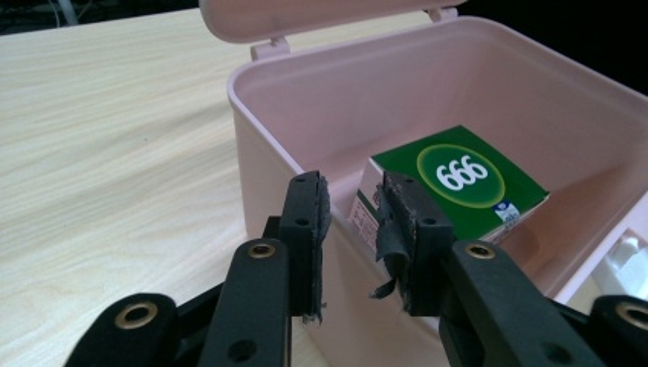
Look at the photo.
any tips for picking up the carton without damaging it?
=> Grip it lightly by opposite sides so the cardboard doesn't get crushed.
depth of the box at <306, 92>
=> 20 cm.
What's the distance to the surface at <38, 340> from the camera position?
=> 18 cm.
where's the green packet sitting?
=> It's inside the open pink bin.
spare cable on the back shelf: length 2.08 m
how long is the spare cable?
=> 2.08 m
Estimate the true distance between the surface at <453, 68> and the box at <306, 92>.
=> 14 cm.
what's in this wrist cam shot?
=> A two-jaw black gripper is at the edge of an open pink bin that holds a green and white carton, with a light wood-grain table beneath.
